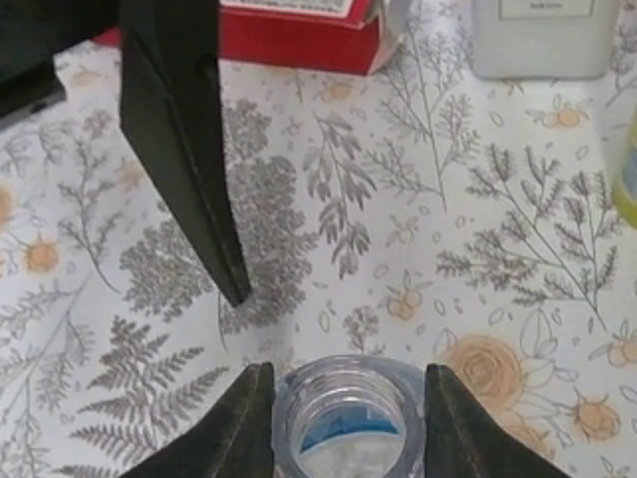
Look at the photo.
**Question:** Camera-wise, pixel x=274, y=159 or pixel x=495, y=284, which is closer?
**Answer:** Pixel x=495, y=284

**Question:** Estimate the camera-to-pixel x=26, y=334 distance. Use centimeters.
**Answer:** Approximately 41.8 centimeters

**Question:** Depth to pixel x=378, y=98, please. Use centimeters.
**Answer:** Approximately 45.6 centimeters

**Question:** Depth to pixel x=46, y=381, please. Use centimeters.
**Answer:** Approximately 40.1 centimeters

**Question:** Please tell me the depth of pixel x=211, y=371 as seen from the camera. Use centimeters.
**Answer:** Approximately 38.6 centimeters

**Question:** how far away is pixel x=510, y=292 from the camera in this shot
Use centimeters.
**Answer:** Approximately 37.9 centimeters

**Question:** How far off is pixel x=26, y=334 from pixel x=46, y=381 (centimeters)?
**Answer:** Approximately 3.2 centimeters

